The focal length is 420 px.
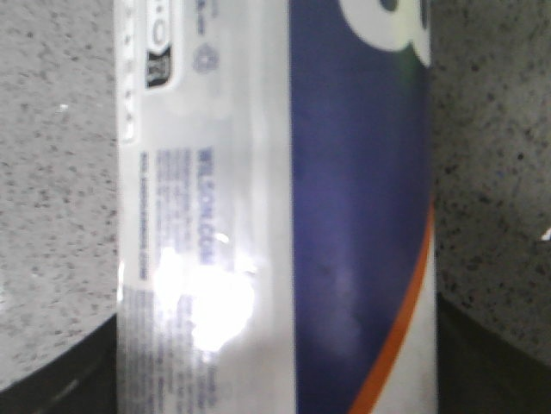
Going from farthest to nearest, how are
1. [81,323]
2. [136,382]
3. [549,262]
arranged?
[81,323]
[549,262]
[136,382]

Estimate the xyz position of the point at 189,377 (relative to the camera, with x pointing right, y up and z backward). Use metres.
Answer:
(-0.014, -0.029, -0.070)

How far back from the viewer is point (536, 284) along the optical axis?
0.455 feet

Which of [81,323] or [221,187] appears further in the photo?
[81,323]

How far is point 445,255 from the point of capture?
14.4 cm

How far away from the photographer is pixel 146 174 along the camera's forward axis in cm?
8.4

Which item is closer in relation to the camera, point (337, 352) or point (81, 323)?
point (337, 352)

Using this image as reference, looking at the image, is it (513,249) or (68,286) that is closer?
(513,249)

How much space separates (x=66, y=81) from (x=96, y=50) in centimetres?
1.7

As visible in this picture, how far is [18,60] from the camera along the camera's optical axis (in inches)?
6.71

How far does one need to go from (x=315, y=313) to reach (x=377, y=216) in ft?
0.07

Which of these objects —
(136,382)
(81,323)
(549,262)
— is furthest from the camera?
(81,323)

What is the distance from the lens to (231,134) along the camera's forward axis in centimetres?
7.6

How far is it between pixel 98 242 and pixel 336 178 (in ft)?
0.40

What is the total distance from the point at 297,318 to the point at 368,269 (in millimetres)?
16

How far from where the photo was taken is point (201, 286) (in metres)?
0.08

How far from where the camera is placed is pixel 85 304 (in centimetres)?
16.7

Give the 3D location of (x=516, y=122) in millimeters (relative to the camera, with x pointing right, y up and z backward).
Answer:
(79, 24, -139)

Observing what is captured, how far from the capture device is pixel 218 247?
0.253 ft

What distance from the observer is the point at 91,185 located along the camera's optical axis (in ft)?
0.54

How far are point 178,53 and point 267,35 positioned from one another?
0.02 meters

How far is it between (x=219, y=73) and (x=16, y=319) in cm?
15.1

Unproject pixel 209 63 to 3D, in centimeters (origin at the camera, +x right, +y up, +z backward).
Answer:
(-1.1, 2.4, -7.7)
